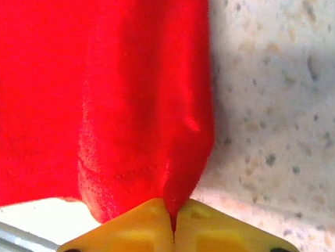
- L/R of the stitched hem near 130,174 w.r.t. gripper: left
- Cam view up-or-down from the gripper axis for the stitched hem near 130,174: up
